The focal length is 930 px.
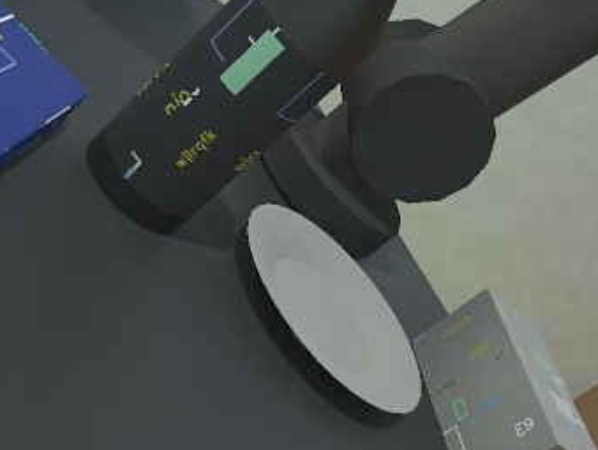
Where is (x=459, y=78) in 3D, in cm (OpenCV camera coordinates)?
(10.3, -9.4, 61.3)

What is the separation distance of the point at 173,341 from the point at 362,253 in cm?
27.6

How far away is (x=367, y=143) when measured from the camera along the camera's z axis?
2.071 feet

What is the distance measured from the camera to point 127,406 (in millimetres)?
369

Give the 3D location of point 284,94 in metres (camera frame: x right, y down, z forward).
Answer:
(-0.007, -0.061, 0.438)

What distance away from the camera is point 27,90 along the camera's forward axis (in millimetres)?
423

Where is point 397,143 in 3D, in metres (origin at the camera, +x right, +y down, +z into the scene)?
(0.066, -0.054, 0.632)

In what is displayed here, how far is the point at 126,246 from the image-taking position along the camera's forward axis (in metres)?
0.45

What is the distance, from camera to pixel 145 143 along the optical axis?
45.3 cm

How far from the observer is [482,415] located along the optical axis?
585mm

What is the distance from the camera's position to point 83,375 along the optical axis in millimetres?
361

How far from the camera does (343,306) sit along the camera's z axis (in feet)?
1.97

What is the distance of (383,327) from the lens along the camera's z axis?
60.9 centimetres
